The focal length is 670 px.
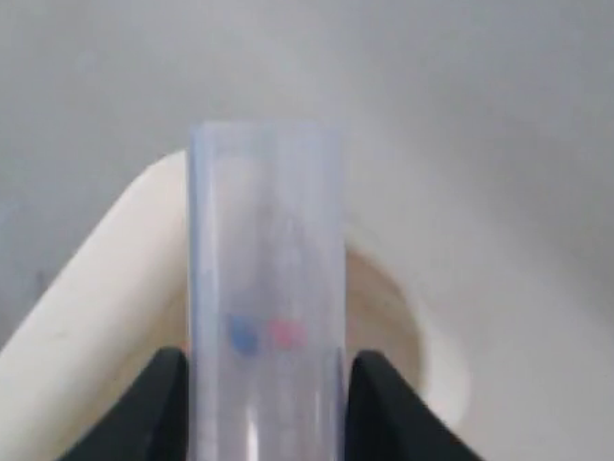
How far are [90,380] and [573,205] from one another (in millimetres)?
293

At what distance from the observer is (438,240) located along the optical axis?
41.2 centimetres

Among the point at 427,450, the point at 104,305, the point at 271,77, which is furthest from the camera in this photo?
the point at 271,77

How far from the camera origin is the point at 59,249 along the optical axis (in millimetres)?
524

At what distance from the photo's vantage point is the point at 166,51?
54.3 cm

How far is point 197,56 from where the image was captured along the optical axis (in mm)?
528

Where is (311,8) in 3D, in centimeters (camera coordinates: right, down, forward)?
(0.3, -16.5, 50.0)

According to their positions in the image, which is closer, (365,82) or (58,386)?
(58,386)

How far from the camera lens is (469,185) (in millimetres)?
415

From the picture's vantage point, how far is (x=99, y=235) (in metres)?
0.338

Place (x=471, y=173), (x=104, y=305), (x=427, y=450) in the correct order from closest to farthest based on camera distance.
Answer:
(x=427, y=450) < (x=104, y=305) < (x=471, y=173)

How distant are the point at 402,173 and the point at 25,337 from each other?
24.3 centimetres

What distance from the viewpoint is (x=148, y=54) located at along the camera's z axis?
21.65 inches

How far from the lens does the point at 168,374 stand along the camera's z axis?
10.3 cm

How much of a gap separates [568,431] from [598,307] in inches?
2.63

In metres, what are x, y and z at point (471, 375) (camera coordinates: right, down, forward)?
(0.091, 0.081, 0.383)

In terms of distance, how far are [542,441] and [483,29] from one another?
25.3cm

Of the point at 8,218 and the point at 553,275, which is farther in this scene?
the point at 8,218

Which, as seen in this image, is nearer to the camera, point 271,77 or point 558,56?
point 558,56

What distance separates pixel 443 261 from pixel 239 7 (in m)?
0.265

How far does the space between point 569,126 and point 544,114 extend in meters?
0.016

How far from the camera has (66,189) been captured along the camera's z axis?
0.540m

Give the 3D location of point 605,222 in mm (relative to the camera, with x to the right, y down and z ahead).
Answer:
(162, -5, 379)
